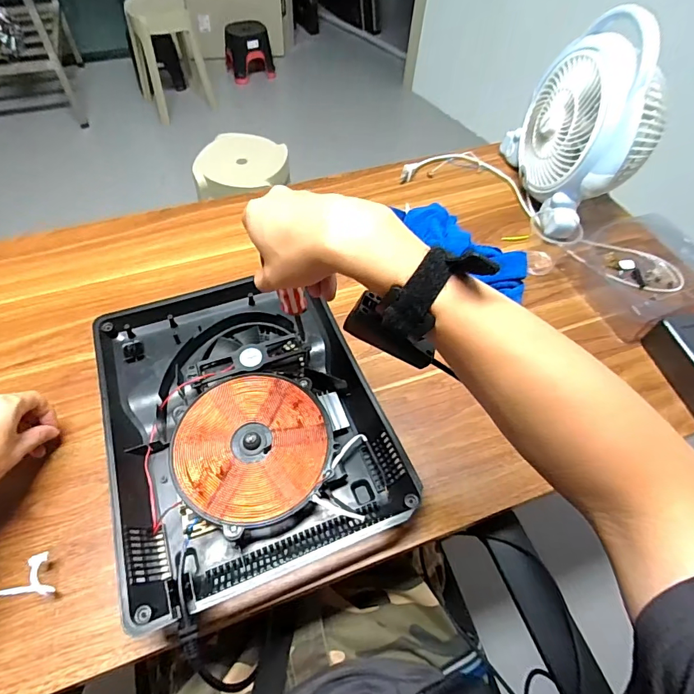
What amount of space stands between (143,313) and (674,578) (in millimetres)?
543

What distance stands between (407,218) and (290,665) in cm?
60.8

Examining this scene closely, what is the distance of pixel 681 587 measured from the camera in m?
0.226

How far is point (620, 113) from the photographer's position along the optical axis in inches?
23.01

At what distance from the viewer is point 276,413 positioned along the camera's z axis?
1.490 ft

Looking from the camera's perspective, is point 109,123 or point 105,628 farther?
point 109,123

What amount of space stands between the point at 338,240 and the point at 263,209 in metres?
0.077

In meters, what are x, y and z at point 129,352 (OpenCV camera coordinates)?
(-0.263, 0.007, 0.518)

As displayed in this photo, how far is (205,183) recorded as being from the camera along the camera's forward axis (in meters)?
1.231

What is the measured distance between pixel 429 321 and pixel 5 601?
0.459 meters

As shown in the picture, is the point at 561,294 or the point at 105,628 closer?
the point at 105,628

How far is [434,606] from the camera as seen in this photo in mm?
548

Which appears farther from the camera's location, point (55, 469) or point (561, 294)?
point (561, 294)

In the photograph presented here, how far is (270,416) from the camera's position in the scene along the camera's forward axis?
0.452 m

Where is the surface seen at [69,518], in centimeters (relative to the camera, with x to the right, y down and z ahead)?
(-28.5, 17.5, 43.9)

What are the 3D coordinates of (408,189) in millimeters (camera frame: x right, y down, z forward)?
(109, -282, 782)

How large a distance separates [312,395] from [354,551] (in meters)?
0.160

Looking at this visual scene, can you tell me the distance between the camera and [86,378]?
0.520m

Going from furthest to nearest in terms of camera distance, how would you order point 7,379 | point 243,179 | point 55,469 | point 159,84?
point 159,84 → point 243,179 → point 7,379 → point 55,469

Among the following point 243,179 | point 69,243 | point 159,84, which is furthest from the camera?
point 159,84

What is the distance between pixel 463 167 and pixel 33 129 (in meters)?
1.926

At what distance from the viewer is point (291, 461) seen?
1.408 feet

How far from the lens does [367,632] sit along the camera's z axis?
0.518 m
